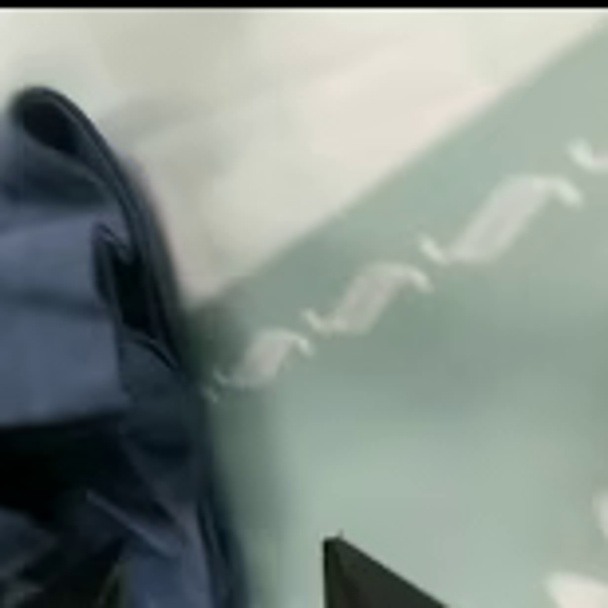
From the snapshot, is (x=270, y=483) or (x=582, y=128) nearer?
(x=582, y=128)

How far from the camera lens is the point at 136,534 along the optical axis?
264mm

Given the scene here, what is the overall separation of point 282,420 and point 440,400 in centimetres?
4.6

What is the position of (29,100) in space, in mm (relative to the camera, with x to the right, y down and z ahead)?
(-76, -56, 250)

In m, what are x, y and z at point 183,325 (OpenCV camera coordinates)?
(-0.033, 0.006, 0.247)

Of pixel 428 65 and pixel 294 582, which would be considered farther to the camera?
pixel 294 582

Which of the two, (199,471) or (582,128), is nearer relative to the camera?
(582,128)

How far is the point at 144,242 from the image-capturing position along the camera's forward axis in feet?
0.788

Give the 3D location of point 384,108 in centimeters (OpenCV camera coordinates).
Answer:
(1.7, -4.1, 20.0)

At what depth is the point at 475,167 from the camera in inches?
7.55

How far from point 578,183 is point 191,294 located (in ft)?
0.342

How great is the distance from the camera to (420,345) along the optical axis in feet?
0.679

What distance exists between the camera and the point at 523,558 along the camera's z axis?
20.8 cm

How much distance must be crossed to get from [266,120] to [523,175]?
2.45 inches

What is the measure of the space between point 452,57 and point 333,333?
6.7 cm

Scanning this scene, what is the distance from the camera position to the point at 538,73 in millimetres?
181

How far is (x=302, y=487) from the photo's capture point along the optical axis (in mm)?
238

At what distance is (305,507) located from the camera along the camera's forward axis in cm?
23.9

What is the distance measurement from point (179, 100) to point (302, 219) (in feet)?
0.145

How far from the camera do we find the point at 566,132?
18.1 centimetres
